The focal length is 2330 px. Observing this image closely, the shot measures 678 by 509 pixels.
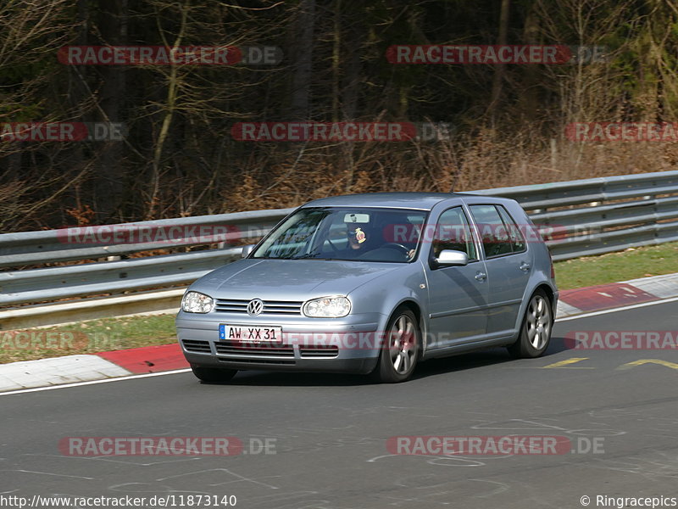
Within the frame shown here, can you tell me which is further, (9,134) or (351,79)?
(351,79)

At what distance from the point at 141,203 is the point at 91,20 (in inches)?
130

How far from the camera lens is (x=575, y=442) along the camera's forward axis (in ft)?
48.8

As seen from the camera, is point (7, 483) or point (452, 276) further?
point (452, 276)

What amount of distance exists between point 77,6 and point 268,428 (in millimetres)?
24238

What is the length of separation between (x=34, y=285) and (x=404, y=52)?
30.3m

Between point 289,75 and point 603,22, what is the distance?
964 cm

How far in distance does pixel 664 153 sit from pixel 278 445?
115ft

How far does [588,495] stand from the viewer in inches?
486

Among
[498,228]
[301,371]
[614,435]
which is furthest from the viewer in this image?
[498,228]

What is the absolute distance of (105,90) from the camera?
42625mm

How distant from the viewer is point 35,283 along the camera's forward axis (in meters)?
24.8

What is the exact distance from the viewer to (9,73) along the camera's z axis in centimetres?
3387

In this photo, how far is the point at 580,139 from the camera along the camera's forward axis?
1897 inches

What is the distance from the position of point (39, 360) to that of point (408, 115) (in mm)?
36878

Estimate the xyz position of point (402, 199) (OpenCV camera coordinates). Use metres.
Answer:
(0.59, -0.50, 21.55)

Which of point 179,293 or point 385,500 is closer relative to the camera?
point 385,500

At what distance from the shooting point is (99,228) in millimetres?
26312

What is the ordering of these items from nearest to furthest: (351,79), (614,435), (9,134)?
(614,435) < (9,134) < (351,79)

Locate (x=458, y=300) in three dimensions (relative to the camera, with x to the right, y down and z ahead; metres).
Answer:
(1.06, 0.41, 20.83)

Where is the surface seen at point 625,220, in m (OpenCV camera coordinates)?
(4.68, -0.56, 38.19)

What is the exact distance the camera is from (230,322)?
18.7m

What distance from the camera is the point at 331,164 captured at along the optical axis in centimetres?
4281
